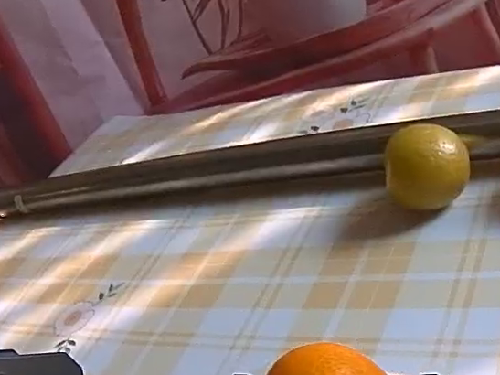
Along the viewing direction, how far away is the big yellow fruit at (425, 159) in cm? 35.2
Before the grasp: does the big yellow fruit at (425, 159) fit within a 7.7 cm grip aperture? Yes
